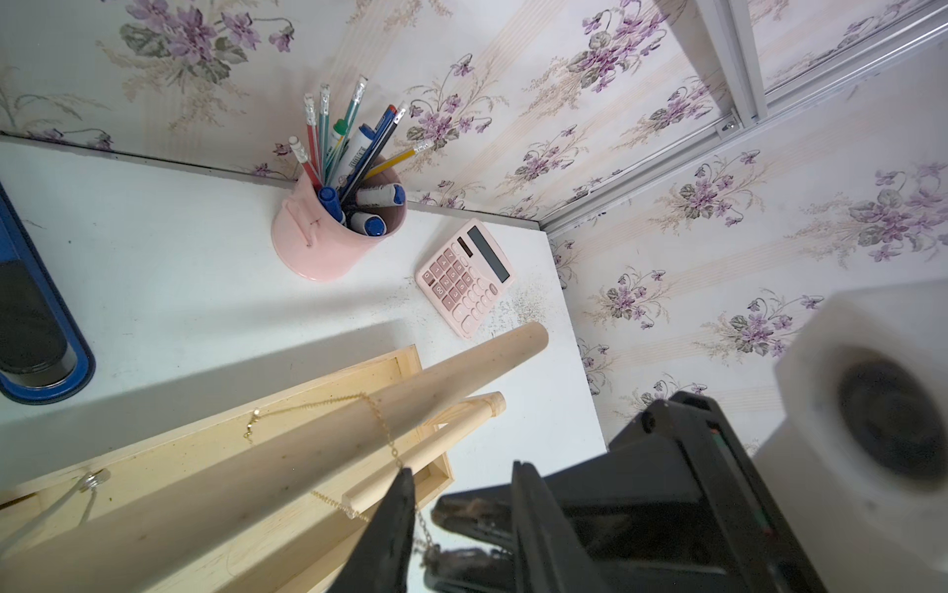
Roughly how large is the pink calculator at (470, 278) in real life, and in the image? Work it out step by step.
Real span: about 11.7 cm
Opposite edges: (440, 247), (494, 303)
Span in pixels = sqrt((494 - 440)^2 + (303 - 247)^2) = 78 px
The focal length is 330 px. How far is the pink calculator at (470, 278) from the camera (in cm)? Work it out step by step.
Depth = focal length * real span / span in pixels = 330 * 11.7 / 78 = 49.5 cm
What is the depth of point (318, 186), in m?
0.267
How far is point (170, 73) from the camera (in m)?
0.252
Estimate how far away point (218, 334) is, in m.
0.292
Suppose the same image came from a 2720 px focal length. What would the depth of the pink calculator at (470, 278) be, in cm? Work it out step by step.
Depth = focal length * real span / span in pixels = 2720 * 11.7 / 78 = 408.0 cm
